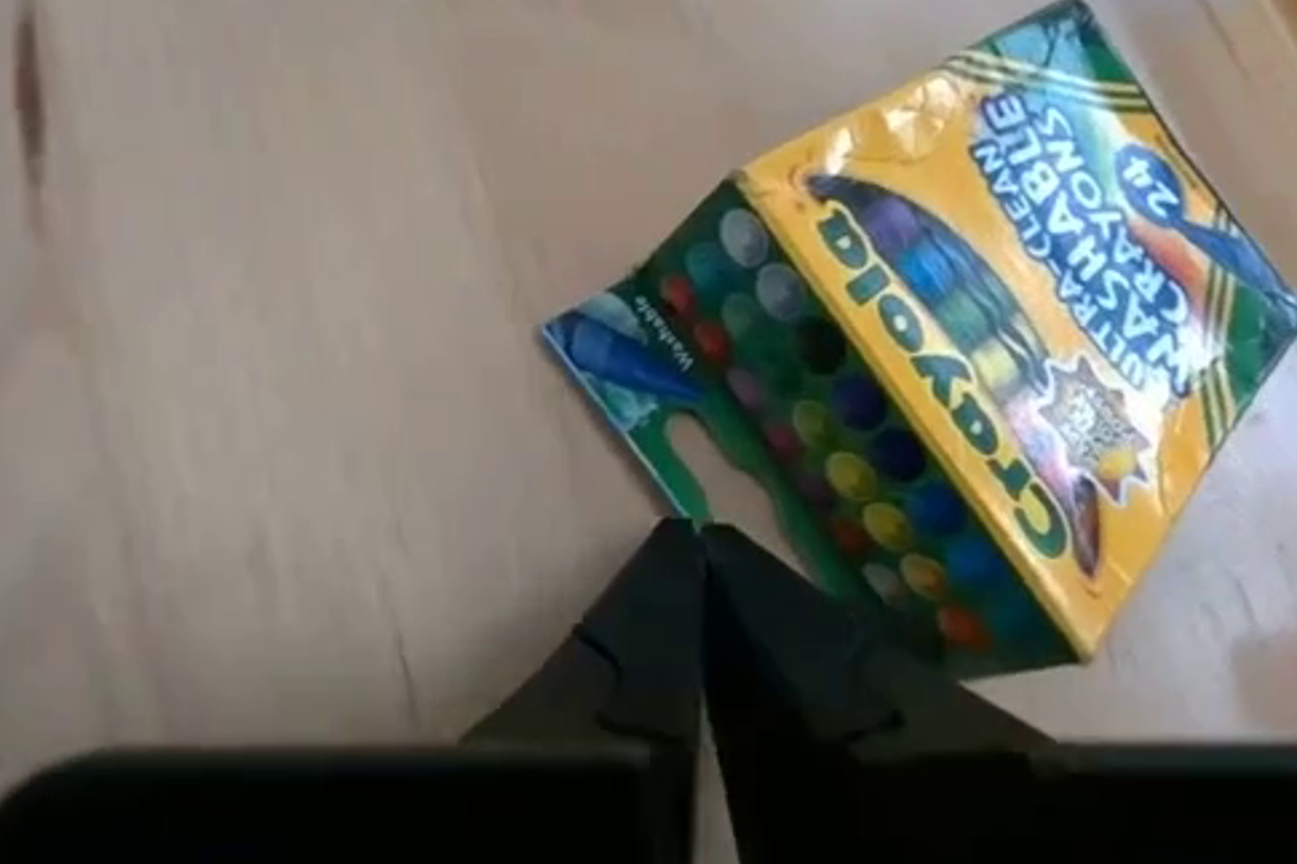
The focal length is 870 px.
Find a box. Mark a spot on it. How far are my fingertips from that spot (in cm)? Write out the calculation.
Where the fingertips would meet: pixel (708, 562), depth ≈ 10.9 cm
Box: pixel (964, 316), depth ≈ 9.6 cm
Ahead = object depth − fingertip depth = 9.6 − 10.9 = -1.3 cm
Right of the fingertips ≈ 2.7 cm
Down from the fingertips ≈ -2.9 cm
Distance = √(ahead² + right² + down²) = √((-1.3)² + 2.7² + (-2.9)²) = 4.2 cm
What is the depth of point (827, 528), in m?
0.106
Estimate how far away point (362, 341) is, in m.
0.093
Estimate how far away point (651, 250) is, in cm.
11.4
